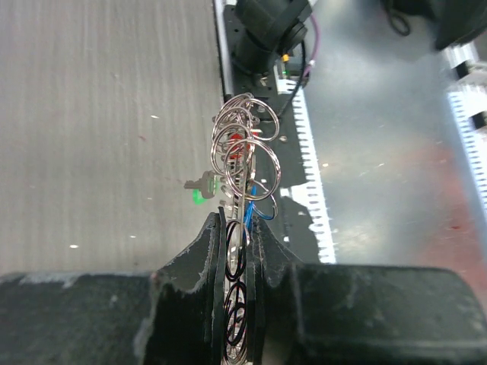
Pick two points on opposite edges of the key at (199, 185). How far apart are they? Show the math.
True size ≈ 4.0 cm
Edge pixels: (184, 185), (214, 185)
Apparent size = 214 - 184 = 30 px
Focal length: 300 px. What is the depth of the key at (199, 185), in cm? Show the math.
Distance = focal length · true size / apparent size = 300 · 4.0 / 30 = 40.0 cm
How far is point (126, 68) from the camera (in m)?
0.401
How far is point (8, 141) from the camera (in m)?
0.335
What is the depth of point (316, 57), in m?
0.509
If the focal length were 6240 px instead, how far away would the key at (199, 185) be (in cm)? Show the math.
Distance = focal length · true size / apparent size = 6240 · 4.0 / 30 = 832.0 cm
